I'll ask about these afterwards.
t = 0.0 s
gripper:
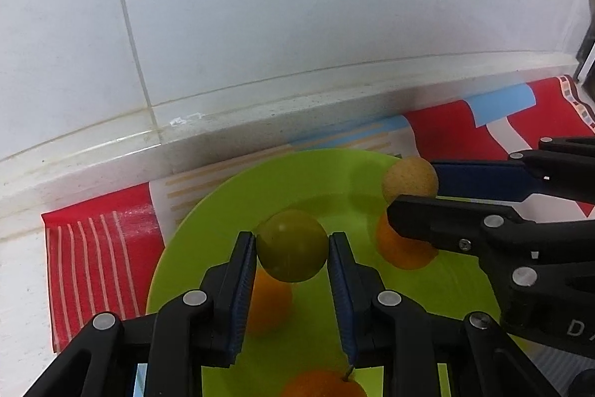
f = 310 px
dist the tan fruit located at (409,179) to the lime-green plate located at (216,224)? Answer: Looks like 10.6 centimetres.
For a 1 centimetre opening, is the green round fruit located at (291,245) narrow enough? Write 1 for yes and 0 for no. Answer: 0
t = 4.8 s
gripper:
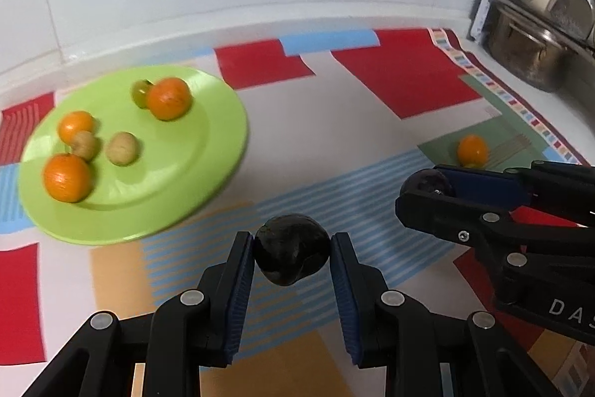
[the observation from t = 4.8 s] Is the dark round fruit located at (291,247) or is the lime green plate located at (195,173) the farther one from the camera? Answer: The lime green plate is further.
